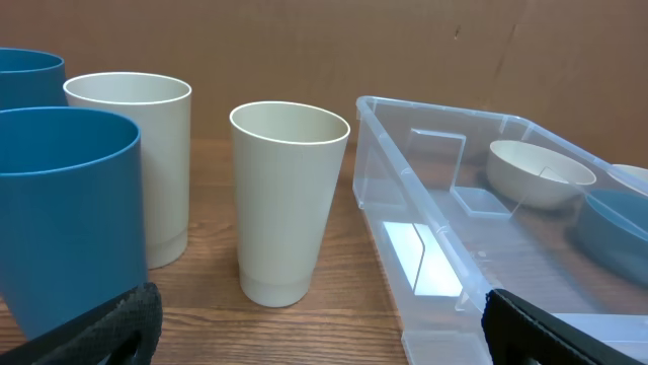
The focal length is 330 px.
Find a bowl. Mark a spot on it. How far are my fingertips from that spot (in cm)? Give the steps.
Where the fingertips would meet: pixel (321, 300), depth ≈ 9.5 cm
Bowl: pixel (530, 171), depth ≈ 47.4 cm
Forward = object depth − fingertip depth = 47.4 − 9.5 = 37.9 cm
Right of the fingertips ≈ 29.8 cm
Down from the fingertips ≈ -5.1 cm
Distance = √(forward² + right² + down²) = √(37.9² + 29.8² + (-5.1)²) = 48.5 cm
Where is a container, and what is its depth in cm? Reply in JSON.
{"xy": [415, 177], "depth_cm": 27.8}
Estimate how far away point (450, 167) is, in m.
0.54
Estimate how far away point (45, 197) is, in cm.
15.7
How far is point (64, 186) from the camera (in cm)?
16.1
